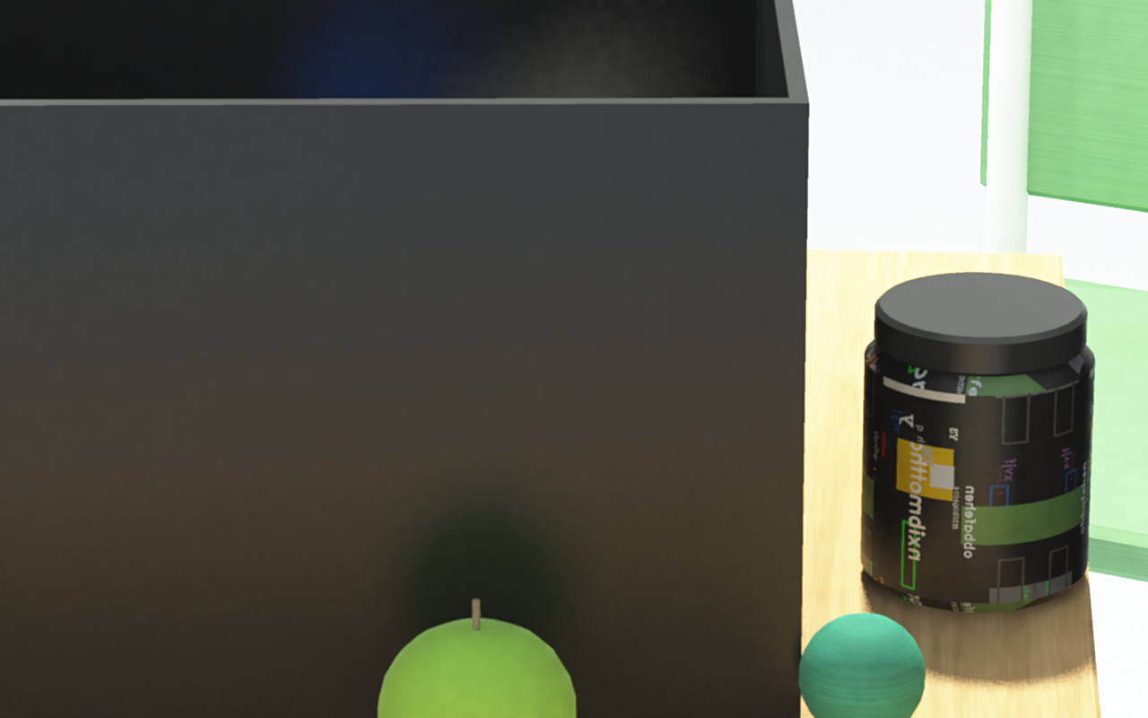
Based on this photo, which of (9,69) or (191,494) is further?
(9,69)

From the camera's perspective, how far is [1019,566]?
1644 mm

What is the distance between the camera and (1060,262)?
2032 mm

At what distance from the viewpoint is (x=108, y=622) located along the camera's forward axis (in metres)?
1.549

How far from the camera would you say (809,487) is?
69.72 inches

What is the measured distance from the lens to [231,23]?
5.850 feet

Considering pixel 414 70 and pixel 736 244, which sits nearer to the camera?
pixel 736 244

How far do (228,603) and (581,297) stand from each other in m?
0.161

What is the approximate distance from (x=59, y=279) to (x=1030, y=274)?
625mm

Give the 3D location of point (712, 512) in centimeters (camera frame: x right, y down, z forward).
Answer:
(4.6, 5.1, 153.6)

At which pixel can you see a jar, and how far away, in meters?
(977, 442), 1.625 meters

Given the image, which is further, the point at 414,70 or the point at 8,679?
the point at 414,70

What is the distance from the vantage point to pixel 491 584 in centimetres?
154.5

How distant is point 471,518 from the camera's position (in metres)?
1.536

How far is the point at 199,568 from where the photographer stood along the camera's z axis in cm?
154.3

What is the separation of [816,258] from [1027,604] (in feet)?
1.333

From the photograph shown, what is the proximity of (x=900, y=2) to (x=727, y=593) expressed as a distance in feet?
13.098

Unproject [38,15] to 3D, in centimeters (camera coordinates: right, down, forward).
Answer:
(-20.8, -13.3, 178.2)
